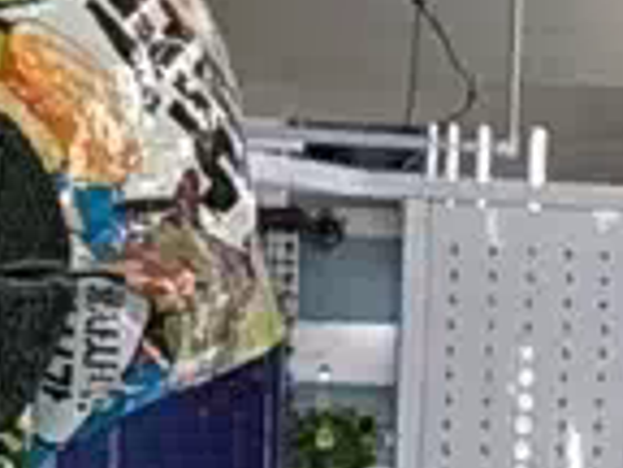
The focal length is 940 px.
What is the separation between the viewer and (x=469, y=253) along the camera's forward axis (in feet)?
1.980

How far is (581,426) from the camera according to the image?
1.978 feet

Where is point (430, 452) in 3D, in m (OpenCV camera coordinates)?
(0.078, 0.142, 0.600)

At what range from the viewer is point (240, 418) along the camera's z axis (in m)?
1.416

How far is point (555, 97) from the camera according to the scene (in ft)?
7.844

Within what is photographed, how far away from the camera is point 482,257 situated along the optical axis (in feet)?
1.980

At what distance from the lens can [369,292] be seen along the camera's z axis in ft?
38.914

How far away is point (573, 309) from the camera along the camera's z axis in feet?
1.980

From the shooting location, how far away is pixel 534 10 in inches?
88.36

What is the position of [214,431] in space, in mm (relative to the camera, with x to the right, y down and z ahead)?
(-145, 299, 1423)

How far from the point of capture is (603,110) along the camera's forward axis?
2.501 meters

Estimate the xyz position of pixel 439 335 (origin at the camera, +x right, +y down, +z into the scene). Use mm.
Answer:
(83, 66, 601)
